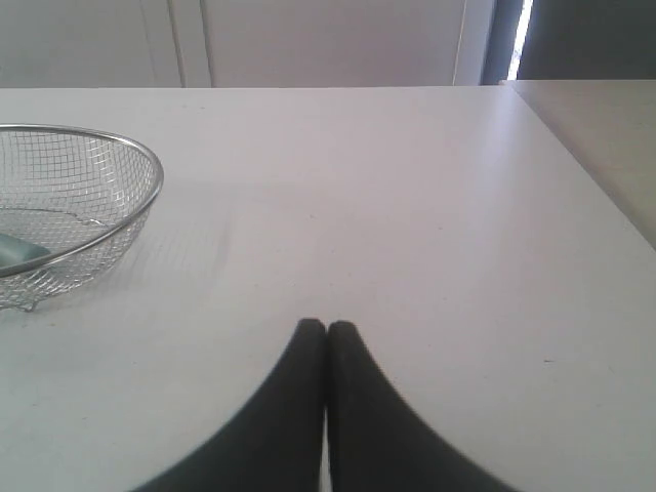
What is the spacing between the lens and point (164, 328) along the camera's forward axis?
334 millimetres

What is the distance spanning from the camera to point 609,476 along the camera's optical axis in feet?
0.822

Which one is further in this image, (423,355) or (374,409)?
(423,355)

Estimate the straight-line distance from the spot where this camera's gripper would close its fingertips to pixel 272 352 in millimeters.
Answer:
204

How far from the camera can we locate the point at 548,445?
0.265 m

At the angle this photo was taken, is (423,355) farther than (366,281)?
No

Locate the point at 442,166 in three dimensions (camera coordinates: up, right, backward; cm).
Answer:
(5.8, 11.6, -50.5)

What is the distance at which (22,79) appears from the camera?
39.55 inches

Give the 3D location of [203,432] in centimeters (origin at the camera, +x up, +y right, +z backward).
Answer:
(-11.1, -6.6, -27.3)

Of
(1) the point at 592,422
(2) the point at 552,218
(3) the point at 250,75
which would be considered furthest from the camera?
(3) the point at 250,75

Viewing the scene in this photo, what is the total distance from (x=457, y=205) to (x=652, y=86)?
454 millimetres

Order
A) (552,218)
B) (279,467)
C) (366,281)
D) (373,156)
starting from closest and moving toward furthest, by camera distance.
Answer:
1. (279,467)
2. (366,281)
3. (552,218)
4. (373,156)

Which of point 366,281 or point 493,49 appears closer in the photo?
point 366,281

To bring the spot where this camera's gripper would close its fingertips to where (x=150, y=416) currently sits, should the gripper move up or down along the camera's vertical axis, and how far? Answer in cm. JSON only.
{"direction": "down", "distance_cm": 7.4}

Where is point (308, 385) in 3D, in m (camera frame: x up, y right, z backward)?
(-0.027, -0.003, -0.086)

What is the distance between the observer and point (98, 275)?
35.5cm

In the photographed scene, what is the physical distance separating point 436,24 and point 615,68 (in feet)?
1.039

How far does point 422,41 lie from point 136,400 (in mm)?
869

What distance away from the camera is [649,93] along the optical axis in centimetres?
67.9

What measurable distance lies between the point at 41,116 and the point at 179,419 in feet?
1.611

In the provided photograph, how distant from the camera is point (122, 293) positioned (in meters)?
0.362

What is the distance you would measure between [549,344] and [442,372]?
0.242ft

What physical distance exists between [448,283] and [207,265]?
0.589 ft

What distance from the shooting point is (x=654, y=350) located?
1.032ft

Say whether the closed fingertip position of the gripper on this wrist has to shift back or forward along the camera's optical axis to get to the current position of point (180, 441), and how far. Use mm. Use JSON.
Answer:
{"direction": "forward", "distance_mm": 149}

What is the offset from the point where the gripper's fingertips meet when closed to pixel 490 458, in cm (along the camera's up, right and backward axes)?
(-8.7, 8.4, -13.9)

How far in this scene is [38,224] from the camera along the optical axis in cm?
42.7
